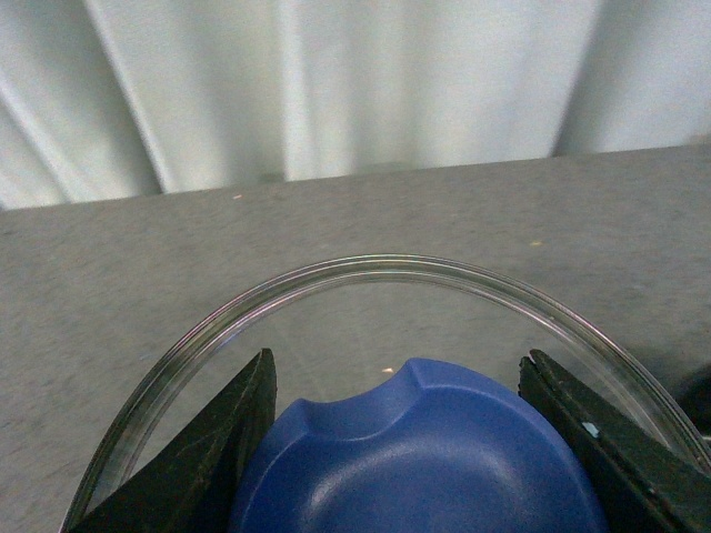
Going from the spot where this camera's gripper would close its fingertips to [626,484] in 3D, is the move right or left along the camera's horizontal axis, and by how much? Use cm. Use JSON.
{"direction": "right", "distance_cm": 3.1}

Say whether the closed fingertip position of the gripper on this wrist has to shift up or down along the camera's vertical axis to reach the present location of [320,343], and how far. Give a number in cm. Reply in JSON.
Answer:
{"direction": "down", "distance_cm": 3.1}

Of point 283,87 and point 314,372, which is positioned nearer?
point 314,372

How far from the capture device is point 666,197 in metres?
0.427

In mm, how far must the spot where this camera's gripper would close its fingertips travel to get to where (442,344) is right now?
231

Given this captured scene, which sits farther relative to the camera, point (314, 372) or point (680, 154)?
point (680, 154)

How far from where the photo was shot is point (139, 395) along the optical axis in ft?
0.401

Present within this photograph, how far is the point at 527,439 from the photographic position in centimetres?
7.4

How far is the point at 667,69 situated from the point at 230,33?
38.0cm

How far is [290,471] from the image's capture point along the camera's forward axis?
0.238ft

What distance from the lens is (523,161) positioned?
0.471 metres

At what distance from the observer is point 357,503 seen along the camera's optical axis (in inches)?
2.93

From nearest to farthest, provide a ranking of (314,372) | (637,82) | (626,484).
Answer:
1. (626,484)
2. (314,372)
3. (637,82)

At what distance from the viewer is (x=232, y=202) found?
1.503ft

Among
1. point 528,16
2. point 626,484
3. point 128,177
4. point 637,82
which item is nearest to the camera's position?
point 626,484

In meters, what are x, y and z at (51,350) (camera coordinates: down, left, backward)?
(0.060, 0.237, -0.344)

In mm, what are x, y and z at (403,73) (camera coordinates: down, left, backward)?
(-175, -43, -388)

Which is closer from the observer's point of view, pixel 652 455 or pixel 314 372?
pixel 652 455

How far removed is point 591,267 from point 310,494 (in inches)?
14.19

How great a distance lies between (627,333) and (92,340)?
1.336 feet

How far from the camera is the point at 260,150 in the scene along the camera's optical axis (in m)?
0.433

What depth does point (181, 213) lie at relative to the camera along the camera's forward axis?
1.473 feet

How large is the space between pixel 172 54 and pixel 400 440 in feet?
1.218

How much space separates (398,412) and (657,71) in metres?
0.457

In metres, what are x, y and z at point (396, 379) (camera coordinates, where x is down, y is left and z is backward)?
(0.020, -0.008, -0.083)

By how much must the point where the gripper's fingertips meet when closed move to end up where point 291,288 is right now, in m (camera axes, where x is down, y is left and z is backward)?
(-0.017, 0.029, -0.042)

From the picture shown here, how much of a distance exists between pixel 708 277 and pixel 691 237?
0.049 metres
